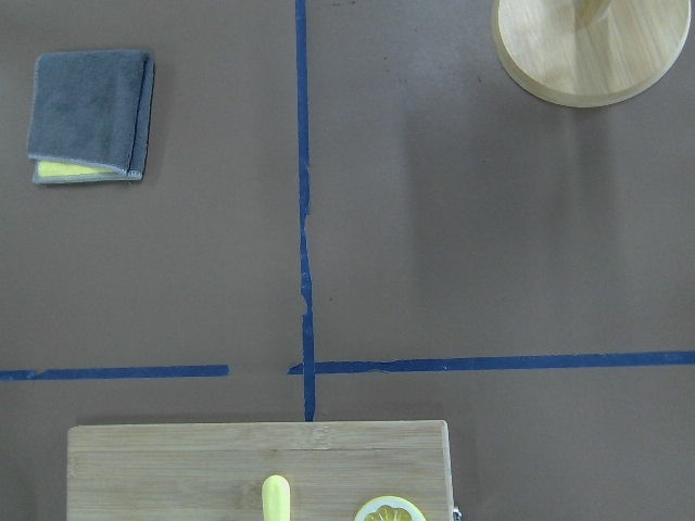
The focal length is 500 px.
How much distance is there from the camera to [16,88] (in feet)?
1.692

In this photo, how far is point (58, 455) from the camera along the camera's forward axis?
46.1 cm

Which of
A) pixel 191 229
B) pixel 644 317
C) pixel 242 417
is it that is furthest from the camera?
pixel 191 229

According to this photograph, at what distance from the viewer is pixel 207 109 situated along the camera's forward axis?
0.471 meters

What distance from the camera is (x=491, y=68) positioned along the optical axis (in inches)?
16.75

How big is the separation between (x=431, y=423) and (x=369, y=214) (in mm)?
178

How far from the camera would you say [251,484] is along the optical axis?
16.06 inches

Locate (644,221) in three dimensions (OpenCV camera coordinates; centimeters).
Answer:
(22.9, -2.9, 38.9)

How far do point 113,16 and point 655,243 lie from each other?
539 millimetres

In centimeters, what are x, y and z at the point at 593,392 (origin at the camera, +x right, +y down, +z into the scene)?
(18.6, 10.2, 38.2)

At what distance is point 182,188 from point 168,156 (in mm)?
35

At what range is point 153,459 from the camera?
0.427m

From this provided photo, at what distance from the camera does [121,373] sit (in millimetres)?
459

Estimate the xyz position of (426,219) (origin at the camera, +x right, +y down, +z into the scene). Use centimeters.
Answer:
(6.5, -3.3, 42.2)

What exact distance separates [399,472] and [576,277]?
8.09 inches

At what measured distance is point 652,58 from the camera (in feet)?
1.284

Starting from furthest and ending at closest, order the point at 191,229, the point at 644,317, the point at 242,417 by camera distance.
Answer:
the point at 191,229
the point at 242,417
the point at 644,317

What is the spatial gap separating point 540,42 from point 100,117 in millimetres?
399

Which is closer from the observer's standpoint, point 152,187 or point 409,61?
point 409,61

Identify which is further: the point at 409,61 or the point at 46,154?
the point at 46,154

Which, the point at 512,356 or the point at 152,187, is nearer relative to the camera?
the point at 512,356

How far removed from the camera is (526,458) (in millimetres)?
386

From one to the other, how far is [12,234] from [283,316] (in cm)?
29.4
